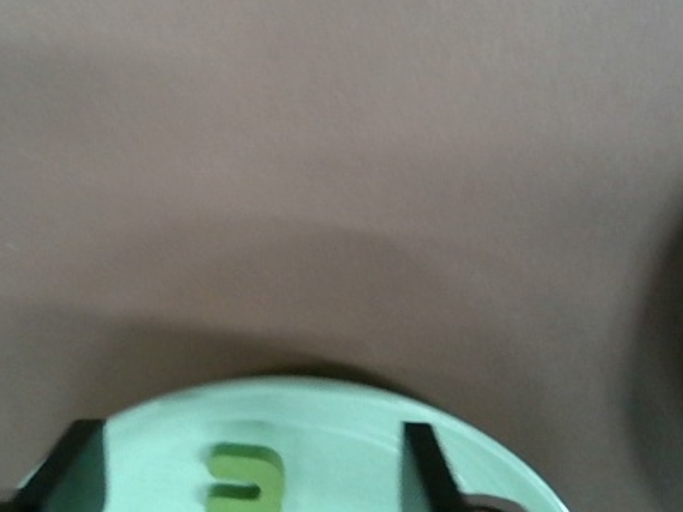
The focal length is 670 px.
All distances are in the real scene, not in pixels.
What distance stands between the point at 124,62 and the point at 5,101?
3.6cm

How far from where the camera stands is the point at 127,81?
0.581 feet

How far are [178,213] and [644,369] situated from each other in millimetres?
151

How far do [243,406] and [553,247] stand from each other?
10.2cm

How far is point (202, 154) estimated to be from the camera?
7.27 inches

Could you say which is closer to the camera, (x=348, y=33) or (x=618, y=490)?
(x=348, y=33)

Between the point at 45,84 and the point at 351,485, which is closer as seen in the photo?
the point at 45,84

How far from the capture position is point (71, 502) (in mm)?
130

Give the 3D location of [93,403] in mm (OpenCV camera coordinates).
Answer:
(-79, 47, 207)

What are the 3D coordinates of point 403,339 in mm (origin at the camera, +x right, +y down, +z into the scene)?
(18, 25, 206)

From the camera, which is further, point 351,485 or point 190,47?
point 351,485

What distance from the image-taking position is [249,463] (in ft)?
0.669

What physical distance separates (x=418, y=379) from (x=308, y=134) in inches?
3.29

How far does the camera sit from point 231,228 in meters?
0.192

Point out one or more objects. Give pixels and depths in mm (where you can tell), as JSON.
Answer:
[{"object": "plate", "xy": [493, 487]}, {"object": "small green letter", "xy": [247, 480], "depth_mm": 206}]

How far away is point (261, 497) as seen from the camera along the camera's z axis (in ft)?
0.679

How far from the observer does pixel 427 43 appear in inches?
7.07

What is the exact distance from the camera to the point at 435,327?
0.675 feet
